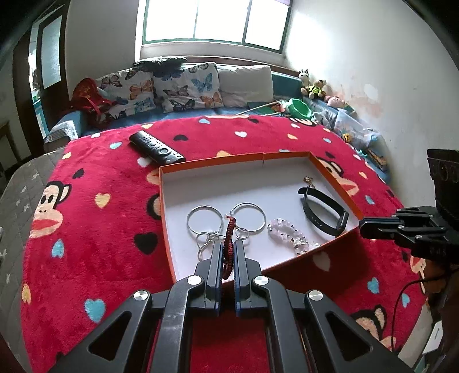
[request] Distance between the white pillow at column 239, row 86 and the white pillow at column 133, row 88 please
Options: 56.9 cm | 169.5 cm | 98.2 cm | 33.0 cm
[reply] 98.2 cm
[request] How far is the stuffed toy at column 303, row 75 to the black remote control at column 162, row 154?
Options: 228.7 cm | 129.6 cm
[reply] 228.7 cm
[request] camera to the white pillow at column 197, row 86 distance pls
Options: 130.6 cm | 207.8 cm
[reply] 130.6 cm
